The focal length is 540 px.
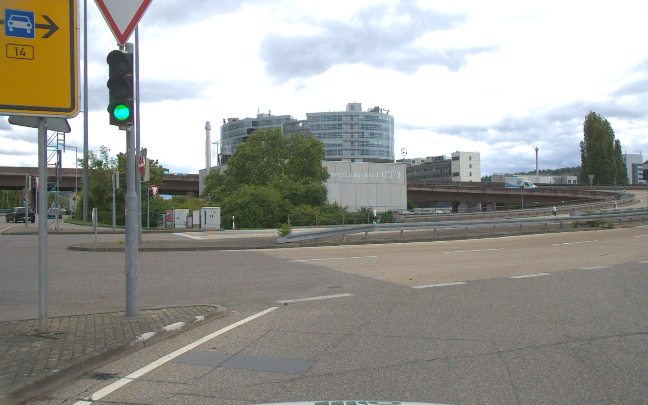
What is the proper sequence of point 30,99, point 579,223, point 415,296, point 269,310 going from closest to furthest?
point 30,99 → point 269,310 → point 415,296 → point 579,223

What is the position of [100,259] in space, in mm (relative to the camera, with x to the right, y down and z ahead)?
(-6849, 1703, 16314)

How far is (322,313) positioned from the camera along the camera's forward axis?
8.16 m

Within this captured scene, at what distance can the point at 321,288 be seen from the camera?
10.7m

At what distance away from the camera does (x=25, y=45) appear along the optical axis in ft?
20.3

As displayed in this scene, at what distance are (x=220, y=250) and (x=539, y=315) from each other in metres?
13.4

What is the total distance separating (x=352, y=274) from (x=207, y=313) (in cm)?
559

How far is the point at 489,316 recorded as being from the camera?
308 inches

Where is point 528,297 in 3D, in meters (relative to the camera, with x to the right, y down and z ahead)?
(3.51, 1.65, 9.59)

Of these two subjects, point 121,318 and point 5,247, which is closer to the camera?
point 121,318

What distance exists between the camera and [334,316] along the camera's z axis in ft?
26.0

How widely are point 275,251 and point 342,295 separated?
941 cm

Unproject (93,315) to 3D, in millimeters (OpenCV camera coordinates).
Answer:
(-3375, 1577, 7793)

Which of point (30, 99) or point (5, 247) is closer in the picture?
point (30, 99)

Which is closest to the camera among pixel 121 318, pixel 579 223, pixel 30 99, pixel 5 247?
pixel 30 99

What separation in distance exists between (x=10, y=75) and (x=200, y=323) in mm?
3556

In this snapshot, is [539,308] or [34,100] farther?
[539,308]

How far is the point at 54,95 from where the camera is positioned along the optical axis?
624cm

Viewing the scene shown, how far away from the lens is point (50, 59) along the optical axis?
6.25m

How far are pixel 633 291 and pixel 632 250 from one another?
9834 millimetres

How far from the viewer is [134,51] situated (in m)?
7.29

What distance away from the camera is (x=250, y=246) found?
66.6 ft

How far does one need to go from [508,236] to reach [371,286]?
17.5 meters
